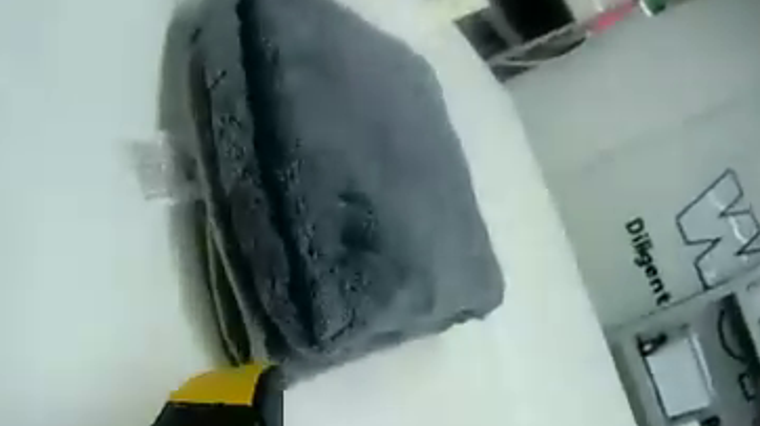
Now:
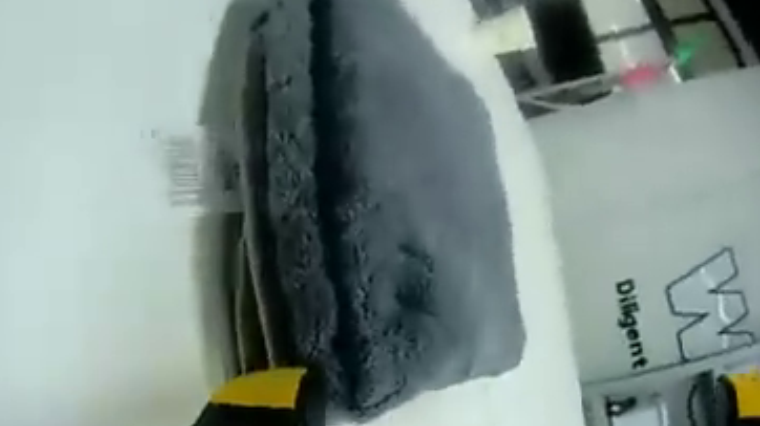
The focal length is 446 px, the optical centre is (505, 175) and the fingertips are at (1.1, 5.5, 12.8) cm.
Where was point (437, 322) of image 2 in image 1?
[382, 256]
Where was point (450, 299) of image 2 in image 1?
[397, 236]
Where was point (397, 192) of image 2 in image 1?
[332, 148]
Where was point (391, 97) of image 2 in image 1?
[315, 69]
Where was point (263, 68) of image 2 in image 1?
[202, 70]
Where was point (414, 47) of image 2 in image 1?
[336, 22]
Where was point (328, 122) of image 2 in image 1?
[261, 102]
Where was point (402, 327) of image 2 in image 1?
[347, 264]
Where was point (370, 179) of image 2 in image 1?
[301, 139]
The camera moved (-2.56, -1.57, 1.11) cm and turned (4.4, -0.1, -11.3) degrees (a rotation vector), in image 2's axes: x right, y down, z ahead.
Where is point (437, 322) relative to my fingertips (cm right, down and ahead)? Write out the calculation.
In image 1: (382, 256)
Lens distortion: small
With the camera's turn undone = (382, 256) rotated by (-4.4, 0.1, 11.3) degrees = (364, 265)
Shift in x = 364 - 437 = -73 px
Pixels from centre = 364 - 505 = -141 px
Depth = (focal length * move right - pixels from centre * move ahead) / shift = (446 * (-2.56) - (-141) * 1.11) / (-73) = (-1141.76 - (-156.51)) / (-73) = -985.25 / (-73) = 13.5 cm
Right of the camera ~ -2.2 cm
Down from the camera ~ 4.7 cm
From the fingertips = (right, down, depth) - fingertips = (-2.2, 4.7, 13.5) - (1.1, 5.5, 12.8) = (-3.3, -0.8, 0.7) cm
If I closed now, would that point be between the fingertips? maybe
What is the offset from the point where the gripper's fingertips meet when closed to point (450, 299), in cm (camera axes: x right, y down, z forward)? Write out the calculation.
In image 1: (397, 236)
Lens distortion: small
With the camera's turn undone = (397, 236) rotated by (-4.4, 0.1, 11.3) degrees = (383, 248)
Shift in x = 383 - 450 = -67 px
Pixels from centre = 383 - 505 = -122 px
Depth = (focal length * move right - pixels from centre * move ahead) / shift = (446 * (-2.56) - (-122) * 1.11) / (-67) = (-1141.76 - (-135.42)) / (-67) = -1006.34 / (-67) = 15.0 cm
Right of the camera ~ -1.9 cm
Down from the camera ~ 4.3 cm
From the fingertips = (right, down, depth) - fingertips = (-1.9, 4.3, 15.0) - (1.1, 5.5, 12.8) = (-3.0, -1.2, 2.2) cm
If I closed now, would that point be between the fingertips? no
